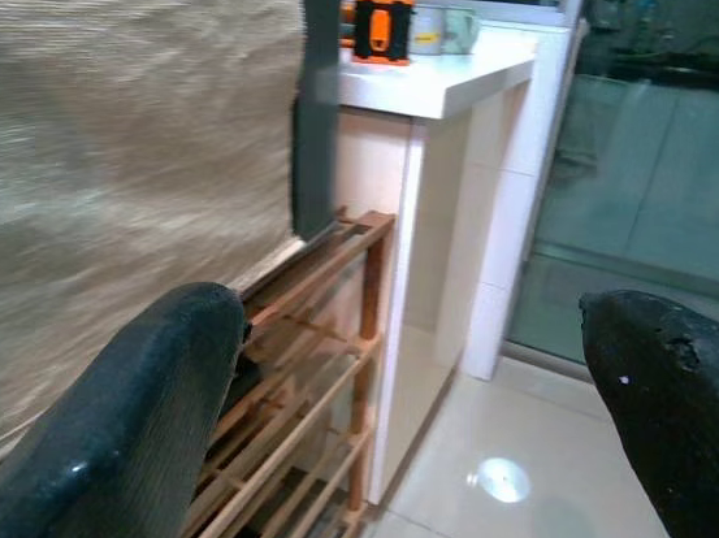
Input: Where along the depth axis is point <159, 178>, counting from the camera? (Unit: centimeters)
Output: About 30.6 centimeters.
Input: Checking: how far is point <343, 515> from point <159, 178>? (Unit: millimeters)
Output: That's roughly 764 millimeters.
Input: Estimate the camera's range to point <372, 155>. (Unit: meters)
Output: About 0.652 meters.
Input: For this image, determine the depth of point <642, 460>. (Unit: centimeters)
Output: Somewhere near 8.2 centimeters.
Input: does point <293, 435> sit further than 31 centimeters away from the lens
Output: Yes
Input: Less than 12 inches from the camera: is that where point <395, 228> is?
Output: No
